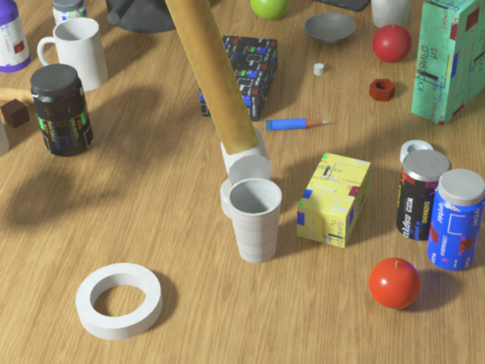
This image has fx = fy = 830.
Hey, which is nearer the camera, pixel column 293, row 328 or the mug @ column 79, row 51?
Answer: pixel column 293, row 328
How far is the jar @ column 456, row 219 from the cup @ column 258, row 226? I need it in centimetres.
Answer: 25.6 cm
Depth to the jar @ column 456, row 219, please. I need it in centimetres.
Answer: 106.1 cm
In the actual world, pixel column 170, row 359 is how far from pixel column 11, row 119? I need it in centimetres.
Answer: 57.6 cm
